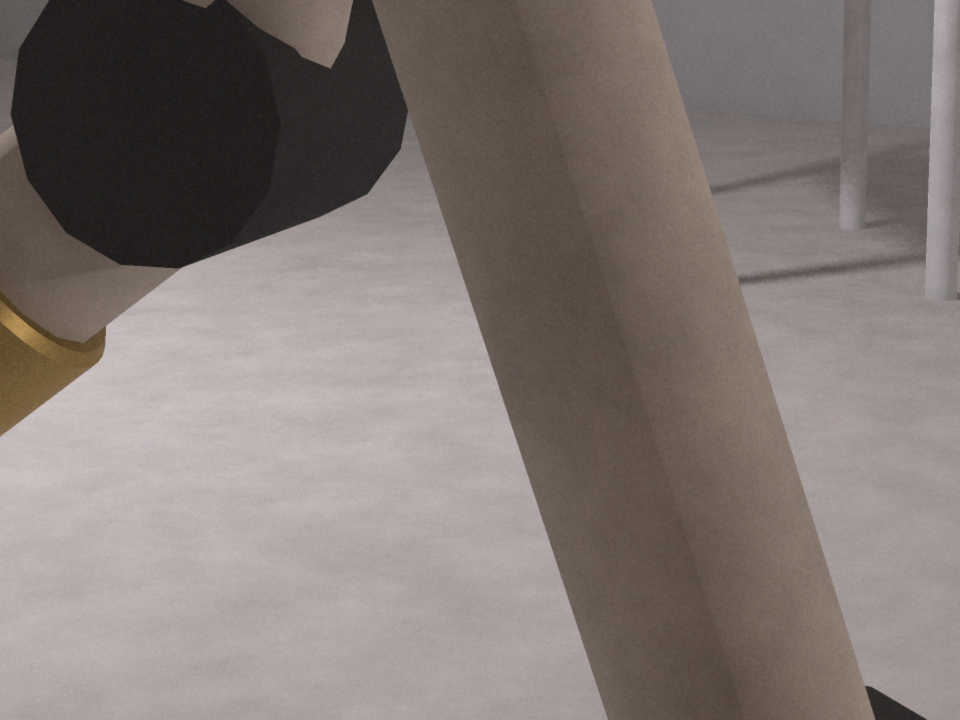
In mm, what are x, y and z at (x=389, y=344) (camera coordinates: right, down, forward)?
(-75, -13, 1612)

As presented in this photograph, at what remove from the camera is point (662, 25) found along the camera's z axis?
3289 millimetres

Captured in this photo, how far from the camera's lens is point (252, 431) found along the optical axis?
53.41 inches

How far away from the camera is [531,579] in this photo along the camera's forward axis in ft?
3.452

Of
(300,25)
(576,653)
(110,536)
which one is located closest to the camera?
(300,25)

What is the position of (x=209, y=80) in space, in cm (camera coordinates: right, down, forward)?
(-6.5, -6.7, 46.9)

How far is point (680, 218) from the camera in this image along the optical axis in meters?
0.407

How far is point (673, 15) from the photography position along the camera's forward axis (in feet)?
10.727

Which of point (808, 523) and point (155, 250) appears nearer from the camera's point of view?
point (808, 523)

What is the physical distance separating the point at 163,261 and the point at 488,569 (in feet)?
1.991

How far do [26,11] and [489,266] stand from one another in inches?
172.04

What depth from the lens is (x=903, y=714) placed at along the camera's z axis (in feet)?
1.525

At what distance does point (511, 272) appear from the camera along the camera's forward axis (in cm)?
40.7

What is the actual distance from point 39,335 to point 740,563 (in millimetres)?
203

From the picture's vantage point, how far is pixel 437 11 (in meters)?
0.399

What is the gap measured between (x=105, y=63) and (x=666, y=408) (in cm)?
17.1

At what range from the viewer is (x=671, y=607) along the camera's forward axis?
0.410 metres

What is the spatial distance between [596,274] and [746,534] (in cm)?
6.3

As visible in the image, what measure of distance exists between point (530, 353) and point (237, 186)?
102mm

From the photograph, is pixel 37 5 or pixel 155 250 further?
pixel 37 5

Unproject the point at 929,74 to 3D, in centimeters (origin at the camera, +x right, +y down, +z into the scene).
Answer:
(68.0, -43.2, 295.6)

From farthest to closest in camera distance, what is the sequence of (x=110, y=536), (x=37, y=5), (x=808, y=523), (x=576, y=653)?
1. (x=37, y=5)
2. (x=110, y=536)
3. (x=576, y=653)
4. (x=808, y=523)
